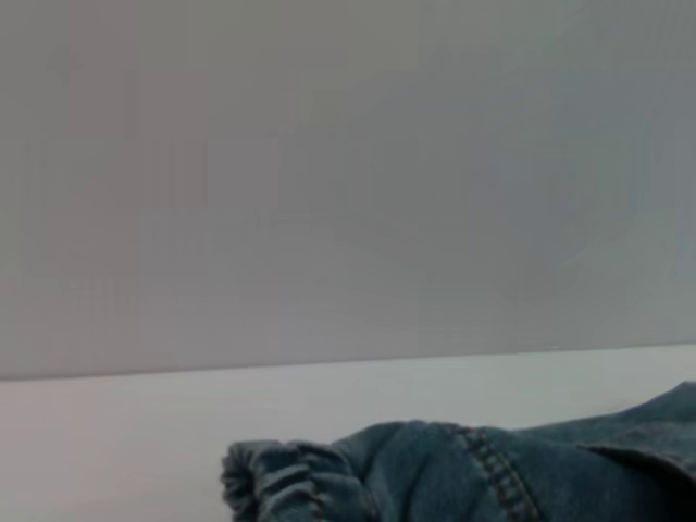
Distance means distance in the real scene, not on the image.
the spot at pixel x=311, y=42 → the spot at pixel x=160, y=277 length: 13.0 centimeters
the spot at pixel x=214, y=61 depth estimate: 28.7 centimeters
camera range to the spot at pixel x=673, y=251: 39.2 centimeters
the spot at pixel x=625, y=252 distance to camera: 38.3 centimeters
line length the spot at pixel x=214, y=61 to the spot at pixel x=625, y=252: 25.1 centimeters
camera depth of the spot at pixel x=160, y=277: 32.0 centimeters
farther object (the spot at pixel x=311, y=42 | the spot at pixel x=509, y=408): the spot at pixel x=509, y=408
